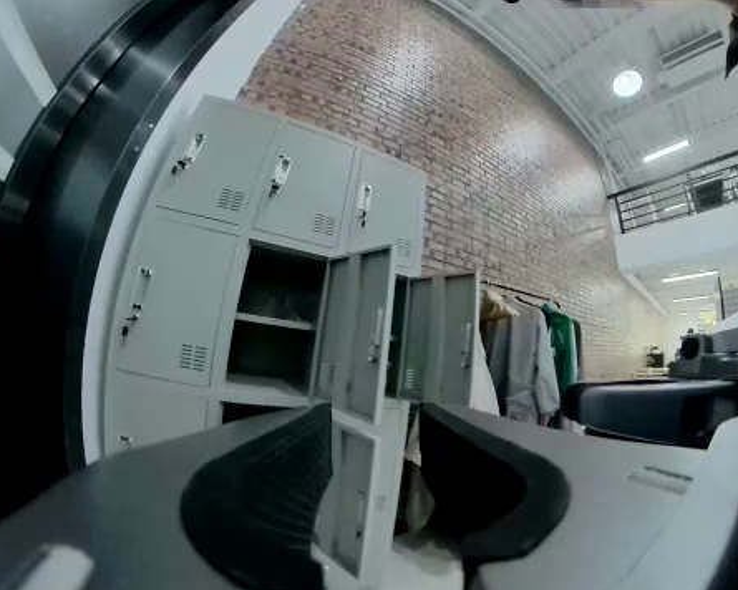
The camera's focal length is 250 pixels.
* **camera depth of the grey locker bank at (174, 312):** 58 centimetres
* **depth at pixel (181, 340):** 58 centimetres
* **measured depth of pixel (485, 297):** 136 centimetres
* **straight-line distance the grey locker bank at (174, 312) to the open locker door at (359, 340):** 50 centimetres
* **farther one between pixel (582, 96) and the open locker door at (359, 340):** pixel (582, 96)
* **extra depth of pixel (526, 320) over pixel (204, 373):** 61 centimetres
* **pixel (534, 103) to pixel (496, 169) dist:** 242 centimetres
